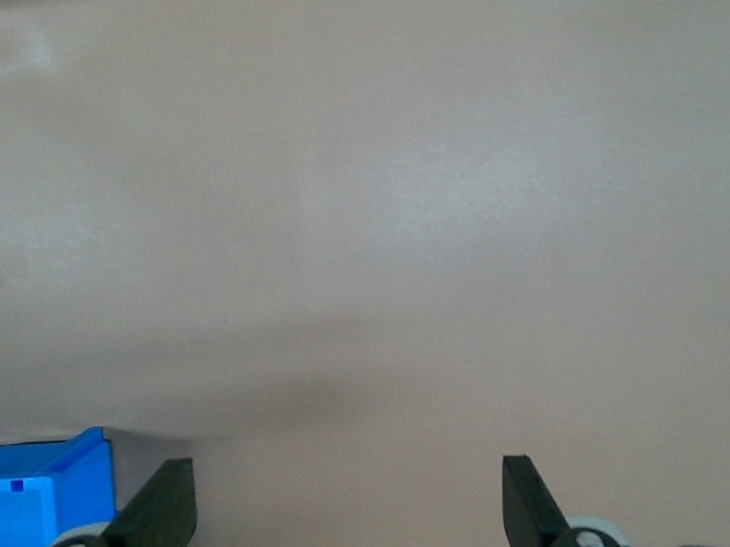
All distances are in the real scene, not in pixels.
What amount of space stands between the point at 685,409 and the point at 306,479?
1.668 ft

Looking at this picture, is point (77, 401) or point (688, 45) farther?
point (77, 401)

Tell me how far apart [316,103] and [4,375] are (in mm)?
546

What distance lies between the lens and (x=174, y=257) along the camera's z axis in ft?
2.25

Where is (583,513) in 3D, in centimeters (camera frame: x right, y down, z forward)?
(29.0, 32.0, 68.2)

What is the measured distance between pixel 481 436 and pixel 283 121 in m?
0.48

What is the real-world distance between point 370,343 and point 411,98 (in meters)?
0.32

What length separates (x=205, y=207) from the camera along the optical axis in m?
0.68

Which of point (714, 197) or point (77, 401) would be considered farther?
point (77, 401)

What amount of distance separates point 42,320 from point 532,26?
738 mm

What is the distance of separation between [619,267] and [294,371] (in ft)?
1.45

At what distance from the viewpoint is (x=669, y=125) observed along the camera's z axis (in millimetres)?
648

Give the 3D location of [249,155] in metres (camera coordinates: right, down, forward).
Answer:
(-0.146, -0.151, 0.674)

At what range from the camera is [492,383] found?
677 mm

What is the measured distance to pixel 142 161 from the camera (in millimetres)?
681

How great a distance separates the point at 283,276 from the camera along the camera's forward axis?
68.2 cm

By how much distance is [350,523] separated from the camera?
697 millimetres

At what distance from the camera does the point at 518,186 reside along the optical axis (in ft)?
2.17

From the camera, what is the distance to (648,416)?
670 millimetres

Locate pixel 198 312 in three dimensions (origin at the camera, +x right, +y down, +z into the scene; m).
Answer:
(-0.216, 0.050, 0.689)

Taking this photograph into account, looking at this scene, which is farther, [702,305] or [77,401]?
[77,401]
